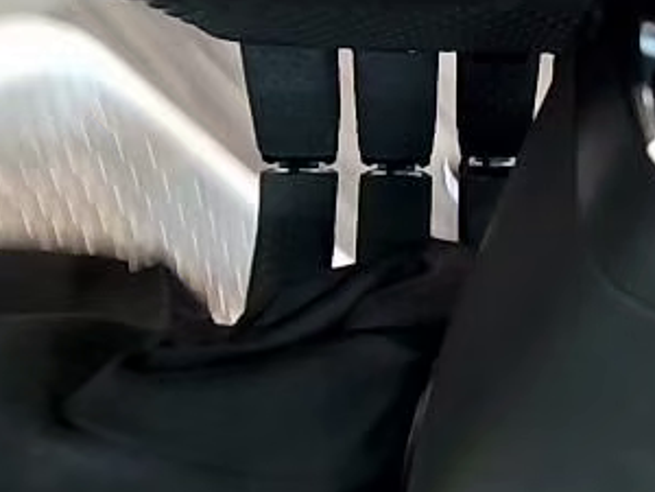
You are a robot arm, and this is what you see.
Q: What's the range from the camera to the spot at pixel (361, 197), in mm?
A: 142
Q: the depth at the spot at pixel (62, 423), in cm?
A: 11.8
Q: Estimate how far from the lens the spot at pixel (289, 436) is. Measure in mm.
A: 102
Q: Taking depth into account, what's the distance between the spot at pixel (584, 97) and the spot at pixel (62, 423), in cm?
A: 9.7
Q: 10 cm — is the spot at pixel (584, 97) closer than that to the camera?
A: Yes
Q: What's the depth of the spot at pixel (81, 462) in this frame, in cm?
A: 11.5
